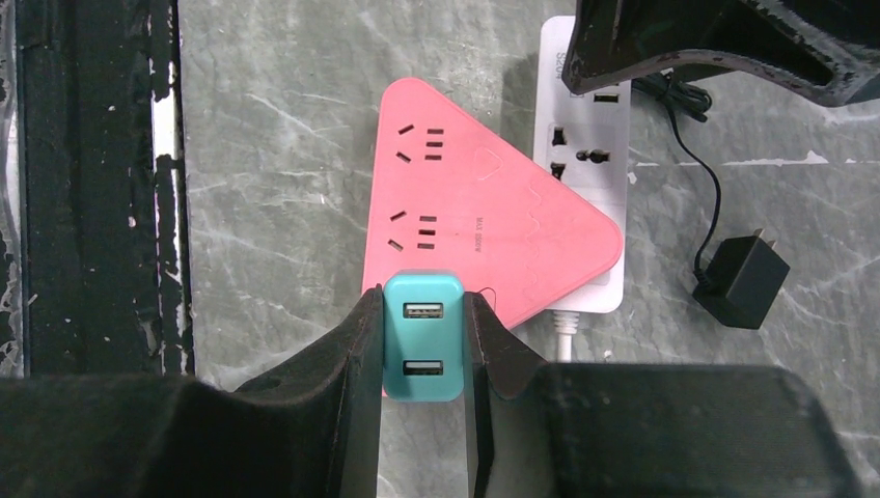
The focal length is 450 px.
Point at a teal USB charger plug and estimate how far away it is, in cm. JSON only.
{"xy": [422, 376], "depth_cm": 14.1}
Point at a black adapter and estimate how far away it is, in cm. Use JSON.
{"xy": [746, 272], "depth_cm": 27.3}
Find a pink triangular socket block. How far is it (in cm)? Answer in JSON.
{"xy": [474, 217], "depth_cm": 20.5}
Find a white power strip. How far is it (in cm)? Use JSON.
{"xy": [581, 121], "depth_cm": 23.6}
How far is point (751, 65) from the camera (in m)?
0.115
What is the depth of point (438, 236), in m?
0.207
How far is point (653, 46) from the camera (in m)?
0.150
